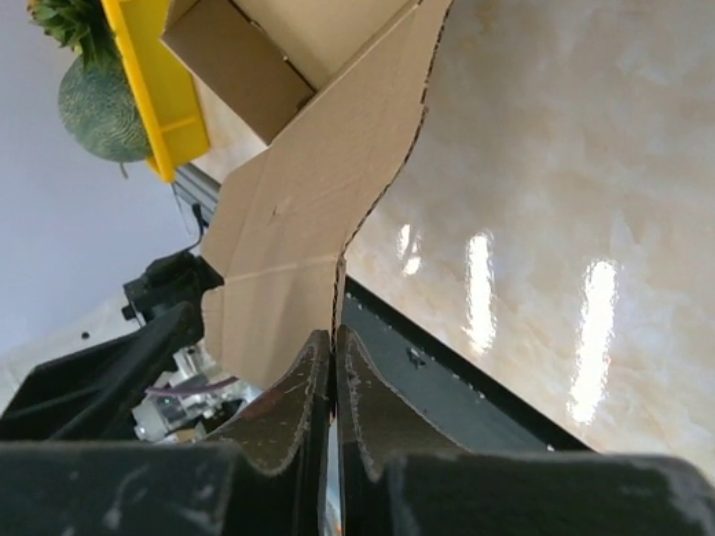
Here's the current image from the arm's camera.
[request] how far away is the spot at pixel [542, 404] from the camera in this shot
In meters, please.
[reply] Estimated at 0.302 meters.
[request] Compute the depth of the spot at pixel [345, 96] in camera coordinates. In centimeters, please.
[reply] Around 22.4 centimeters.
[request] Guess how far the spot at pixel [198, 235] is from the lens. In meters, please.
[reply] Maybe 0.828 meters.
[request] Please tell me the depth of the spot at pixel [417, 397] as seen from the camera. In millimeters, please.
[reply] The camera is 426 millimeters from the spot at pixel [417, 397].
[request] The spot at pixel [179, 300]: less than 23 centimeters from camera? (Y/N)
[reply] N.
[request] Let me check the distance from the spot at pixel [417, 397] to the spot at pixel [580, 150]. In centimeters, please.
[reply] It comes to 26.6 centimeters.
